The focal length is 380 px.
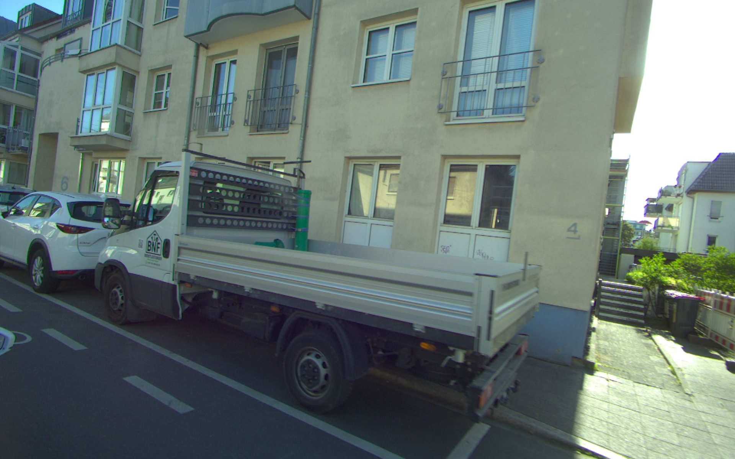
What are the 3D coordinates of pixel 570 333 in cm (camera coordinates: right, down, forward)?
(294, 132, 550)

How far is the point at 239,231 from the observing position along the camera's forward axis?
16.8ft

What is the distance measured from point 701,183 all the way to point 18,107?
47.3 metres

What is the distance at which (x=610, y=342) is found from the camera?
23.9 feet

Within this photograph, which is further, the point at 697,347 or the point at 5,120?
the point at 5,120

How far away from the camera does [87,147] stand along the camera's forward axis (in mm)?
12843

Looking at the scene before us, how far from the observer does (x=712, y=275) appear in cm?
967

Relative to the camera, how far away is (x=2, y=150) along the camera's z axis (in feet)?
61.6

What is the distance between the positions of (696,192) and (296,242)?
128ft

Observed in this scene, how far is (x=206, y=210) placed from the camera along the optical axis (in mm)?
4525

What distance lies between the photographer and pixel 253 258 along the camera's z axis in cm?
359

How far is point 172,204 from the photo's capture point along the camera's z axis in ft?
14.6

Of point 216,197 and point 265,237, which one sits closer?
point 216,197

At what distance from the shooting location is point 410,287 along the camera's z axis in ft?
8.95

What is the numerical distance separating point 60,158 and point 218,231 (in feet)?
51.7

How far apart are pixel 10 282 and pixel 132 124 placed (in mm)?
7375

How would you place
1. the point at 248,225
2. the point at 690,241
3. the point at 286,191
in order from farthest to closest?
the point at 690,241 > the point at 286,191 > the point at 248,225

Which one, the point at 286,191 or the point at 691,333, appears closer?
the point at 286,191

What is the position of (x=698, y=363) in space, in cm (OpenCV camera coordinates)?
(539, 194, 619)

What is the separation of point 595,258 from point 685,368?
2220mm

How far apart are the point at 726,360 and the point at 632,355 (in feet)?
5.68

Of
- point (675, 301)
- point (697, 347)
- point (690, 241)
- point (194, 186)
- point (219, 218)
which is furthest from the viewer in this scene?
point (690, 241)

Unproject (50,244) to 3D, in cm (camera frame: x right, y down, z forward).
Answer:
(-504, 7, 597)
